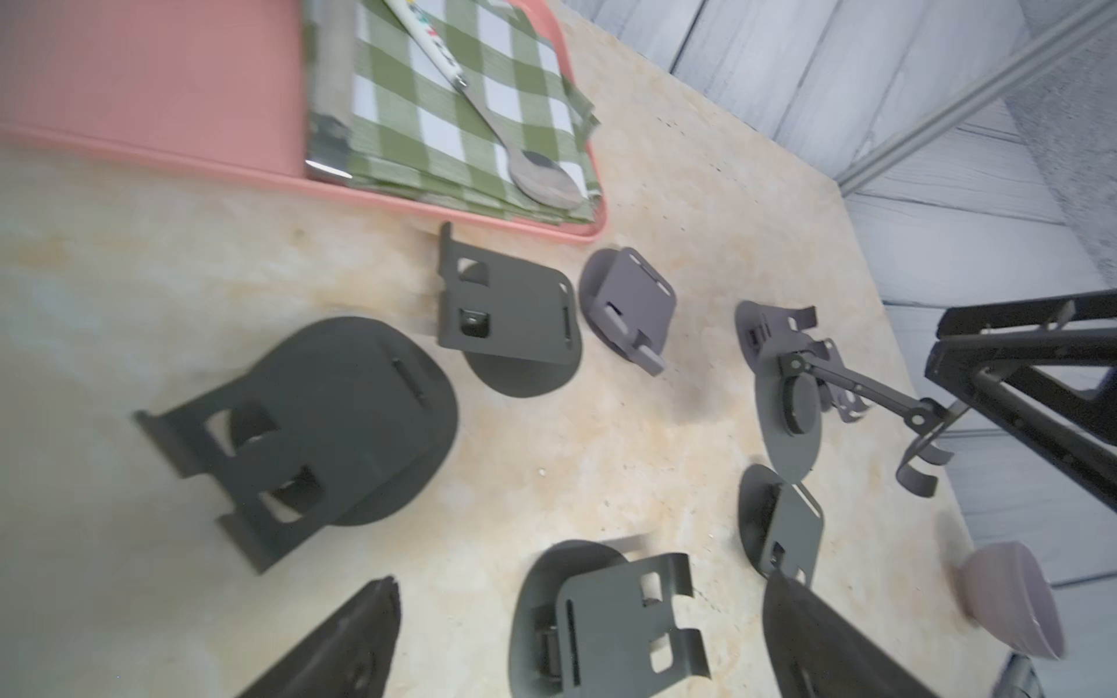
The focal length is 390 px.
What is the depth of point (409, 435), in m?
0.16
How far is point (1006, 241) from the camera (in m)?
0.56
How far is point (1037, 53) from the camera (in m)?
0.52
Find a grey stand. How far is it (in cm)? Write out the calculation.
Location: (506, 303)
Edges: (442, 293), (580, 354)
Size in pixels = sqrt((580 - 442)^2 + (354 - 293)^2) = 151 px
True size: about 8.1 cm
Depth = focal length * true size / size in pixels = 390 * 8.1 / 151 = 20.9 cm
